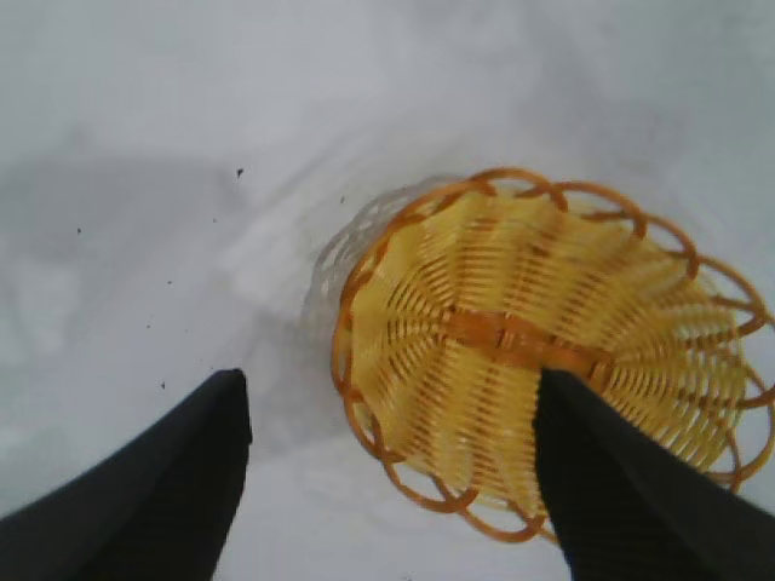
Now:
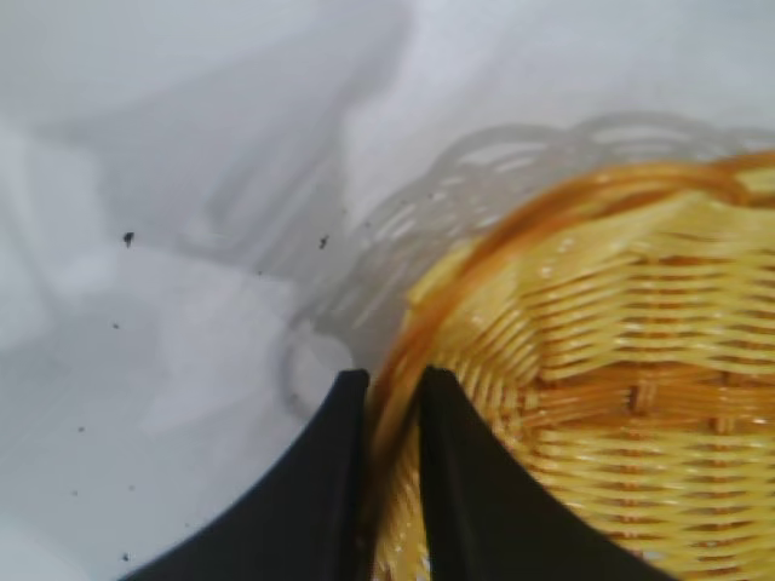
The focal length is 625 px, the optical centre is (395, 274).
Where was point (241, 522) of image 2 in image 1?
on the gripper
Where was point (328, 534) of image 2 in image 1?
on the gripper
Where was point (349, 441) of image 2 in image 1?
on the gripper
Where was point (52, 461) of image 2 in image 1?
[138, 308]
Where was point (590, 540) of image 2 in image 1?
on the gripper
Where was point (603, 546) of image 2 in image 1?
on the gripper
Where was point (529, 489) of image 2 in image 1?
on the gripper
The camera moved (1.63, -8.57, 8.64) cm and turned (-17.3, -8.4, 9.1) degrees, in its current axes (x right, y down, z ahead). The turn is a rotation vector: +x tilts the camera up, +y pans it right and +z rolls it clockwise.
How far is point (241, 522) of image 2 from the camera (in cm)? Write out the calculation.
In image 1: it moves with the camera, so can't triangulate
Estimated depth ≈ 7.0 cm
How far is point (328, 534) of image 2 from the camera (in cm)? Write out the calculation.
In image 1: it moves with the camera, so can't triangulate
Estimated depth ≈ 6.8 cm
